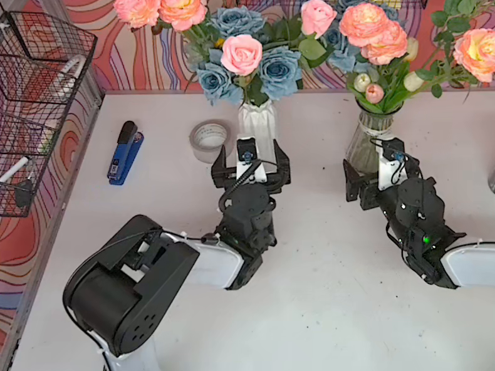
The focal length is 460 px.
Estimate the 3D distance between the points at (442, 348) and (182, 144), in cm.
70.7
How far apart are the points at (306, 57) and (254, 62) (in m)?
0.152
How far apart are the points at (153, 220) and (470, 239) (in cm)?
44.0
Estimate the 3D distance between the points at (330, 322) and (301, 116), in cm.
52.6
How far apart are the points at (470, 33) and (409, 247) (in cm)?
34.5
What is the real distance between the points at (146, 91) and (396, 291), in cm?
82.9
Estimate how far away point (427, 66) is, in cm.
73.9
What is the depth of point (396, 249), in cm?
94.1
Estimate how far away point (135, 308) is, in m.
0.474
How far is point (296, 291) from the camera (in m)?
0.890
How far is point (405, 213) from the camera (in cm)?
69.8
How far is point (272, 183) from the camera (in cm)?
81.6
